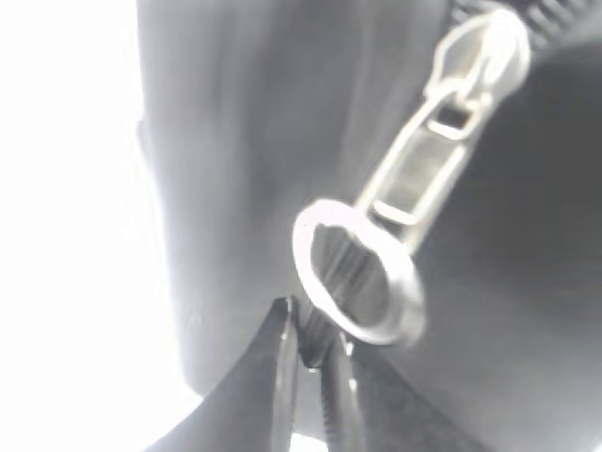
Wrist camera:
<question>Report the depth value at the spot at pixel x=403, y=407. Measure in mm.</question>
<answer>73 mm</answer>
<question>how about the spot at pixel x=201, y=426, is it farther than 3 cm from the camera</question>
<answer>Yes</answer>
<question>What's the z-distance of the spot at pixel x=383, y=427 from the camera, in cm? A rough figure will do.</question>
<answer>7 cm</answer>
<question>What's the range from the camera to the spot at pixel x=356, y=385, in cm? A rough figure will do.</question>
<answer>8 cm</answer>
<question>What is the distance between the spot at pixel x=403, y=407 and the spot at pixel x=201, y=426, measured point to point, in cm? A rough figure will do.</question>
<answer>3 cm</answer>
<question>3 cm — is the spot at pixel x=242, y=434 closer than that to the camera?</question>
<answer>No</answer>
